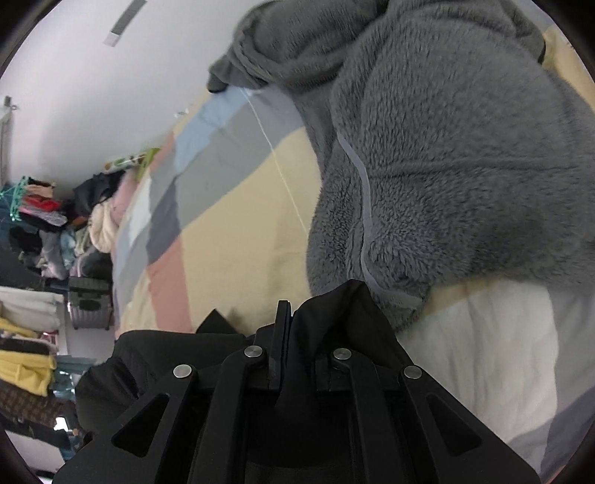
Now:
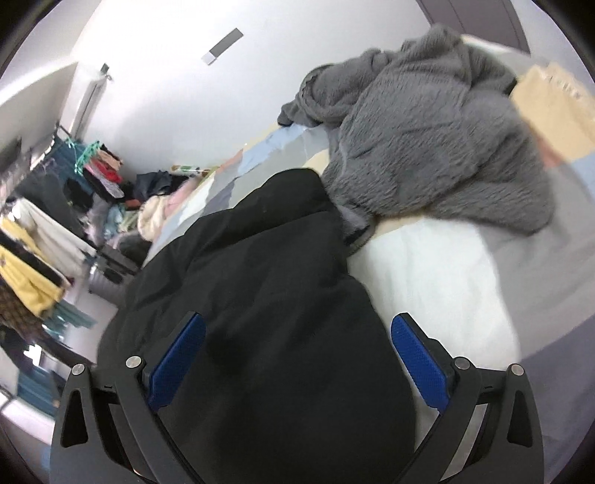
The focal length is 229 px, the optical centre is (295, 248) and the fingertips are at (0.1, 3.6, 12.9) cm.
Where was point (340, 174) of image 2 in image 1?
[362, 207]
